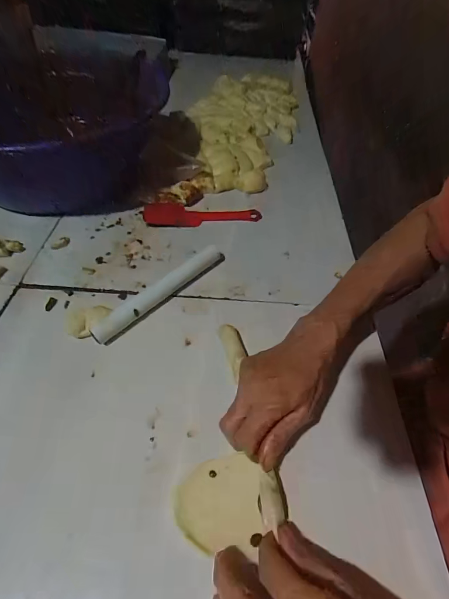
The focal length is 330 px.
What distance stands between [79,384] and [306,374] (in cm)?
32.8

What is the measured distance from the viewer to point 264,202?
0.614m

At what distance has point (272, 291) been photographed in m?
0.470

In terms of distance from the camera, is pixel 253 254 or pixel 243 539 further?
pixel 253 254

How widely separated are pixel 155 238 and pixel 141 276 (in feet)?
0.279

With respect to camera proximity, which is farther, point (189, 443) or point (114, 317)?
point (114, 317)

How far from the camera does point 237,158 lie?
2.217 feet

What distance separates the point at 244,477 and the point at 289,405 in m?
0.086

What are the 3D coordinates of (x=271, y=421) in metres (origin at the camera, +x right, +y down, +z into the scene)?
(0.042, 0.108, 0.288)

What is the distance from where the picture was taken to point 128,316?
417 millimetres

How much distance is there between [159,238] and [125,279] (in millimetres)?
97

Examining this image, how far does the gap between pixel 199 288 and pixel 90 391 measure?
21.4cm

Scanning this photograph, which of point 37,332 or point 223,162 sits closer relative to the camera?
point 37,332

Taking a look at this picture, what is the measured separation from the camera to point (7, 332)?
433 millimetres

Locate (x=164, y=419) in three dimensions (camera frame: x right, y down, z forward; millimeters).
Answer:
(-64, 127, 347)

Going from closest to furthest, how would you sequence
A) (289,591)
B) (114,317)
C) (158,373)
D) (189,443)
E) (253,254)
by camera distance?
(289,591)
(189,443)
(114,317)
(158,373)
(253,254)

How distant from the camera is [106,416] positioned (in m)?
0.465

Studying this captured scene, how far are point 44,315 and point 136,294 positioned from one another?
0.126m

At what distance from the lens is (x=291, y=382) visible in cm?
30.0

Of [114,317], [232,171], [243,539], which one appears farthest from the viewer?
[232,171]

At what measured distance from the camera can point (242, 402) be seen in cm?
30.5

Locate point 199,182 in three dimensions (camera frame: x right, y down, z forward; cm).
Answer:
(-4.7, -22.1, 61.7)

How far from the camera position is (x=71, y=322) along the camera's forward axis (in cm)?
39.9
